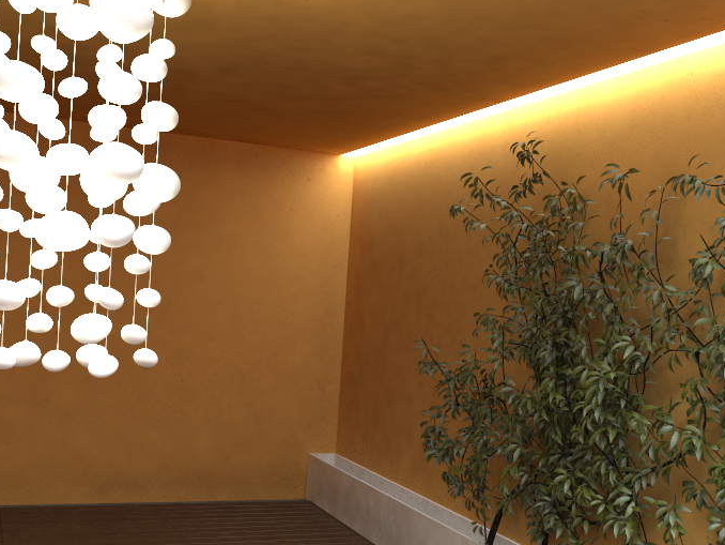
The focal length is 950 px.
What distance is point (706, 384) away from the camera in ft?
13.0

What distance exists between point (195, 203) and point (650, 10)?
469 cm

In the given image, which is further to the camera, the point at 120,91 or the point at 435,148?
the point at 435,148

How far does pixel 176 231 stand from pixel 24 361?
479 cm

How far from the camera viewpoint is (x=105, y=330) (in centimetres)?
291

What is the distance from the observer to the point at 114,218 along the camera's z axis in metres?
2.64

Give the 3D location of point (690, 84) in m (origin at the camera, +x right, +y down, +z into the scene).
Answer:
(1.52, -0.87, 4.44)

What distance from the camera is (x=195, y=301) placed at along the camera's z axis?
307 inches

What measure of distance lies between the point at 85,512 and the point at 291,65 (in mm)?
3906

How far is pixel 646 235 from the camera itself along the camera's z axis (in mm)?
4639

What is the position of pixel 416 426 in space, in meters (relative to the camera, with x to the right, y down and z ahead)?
(0.39, 1.12, 6.82)

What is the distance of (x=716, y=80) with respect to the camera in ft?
14.1

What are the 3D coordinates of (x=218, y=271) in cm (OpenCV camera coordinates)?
(-119, -1, 788)

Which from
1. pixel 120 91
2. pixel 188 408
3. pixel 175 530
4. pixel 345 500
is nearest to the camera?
pixel 120 91

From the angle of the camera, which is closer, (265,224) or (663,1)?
(663,1)

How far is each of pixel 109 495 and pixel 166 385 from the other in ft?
3.20

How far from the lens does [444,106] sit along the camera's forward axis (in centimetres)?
601

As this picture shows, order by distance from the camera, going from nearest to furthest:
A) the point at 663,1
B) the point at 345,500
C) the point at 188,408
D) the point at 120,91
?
the point at 120,91, the point at 663,1, the point at 345,500, the point at 188,408

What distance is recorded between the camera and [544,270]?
4.80 m

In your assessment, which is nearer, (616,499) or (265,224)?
(616,499)

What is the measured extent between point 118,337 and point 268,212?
162 centimetres

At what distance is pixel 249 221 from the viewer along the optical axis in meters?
7.98

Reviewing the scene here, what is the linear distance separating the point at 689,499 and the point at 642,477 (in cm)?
56
